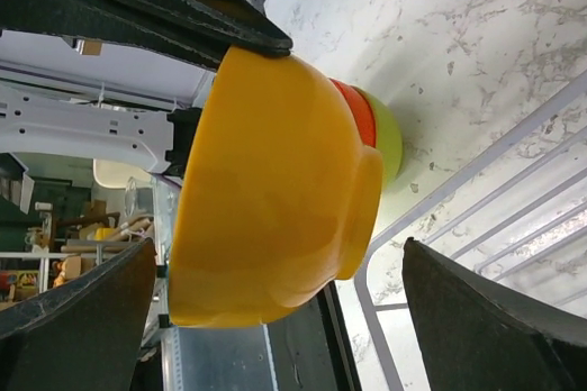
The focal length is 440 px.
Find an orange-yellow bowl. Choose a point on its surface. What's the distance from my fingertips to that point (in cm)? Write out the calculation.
Where the fingertips would meet: at (277, 252), depth ≈ 14.9 cm
Orange-yellow bowl: at (281, 190), depth ≈ 12.6 cm
Ahead = object depth − fingertip depth = 12.6 − 14.9 = -2.3 cm
Right of the fingertips ≈ 0.1 cm
Down from the fingertips ≈ -2.1 cm
Straight-line distance = √(ahead² + right² + down²) = √((-2.3)² + 0.1² + (-2.1)²) = 3.1 cm
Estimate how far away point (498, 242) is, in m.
0.311
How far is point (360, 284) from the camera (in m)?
0.265
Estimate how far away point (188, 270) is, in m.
0.125
